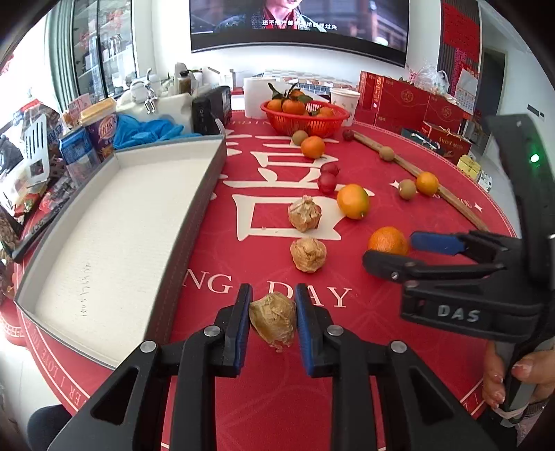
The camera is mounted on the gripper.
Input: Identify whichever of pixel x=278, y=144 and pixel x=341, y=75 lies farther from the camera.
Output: pixel x=341, y=75
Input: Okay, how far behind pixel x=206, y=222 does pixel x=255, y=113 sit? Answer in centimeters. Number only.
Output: 23.0
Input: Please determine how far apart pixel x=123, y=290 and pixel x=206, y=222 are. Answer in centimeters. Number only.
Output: 10.6
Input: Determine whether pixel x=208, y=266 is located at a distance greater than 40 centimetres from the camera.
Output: no
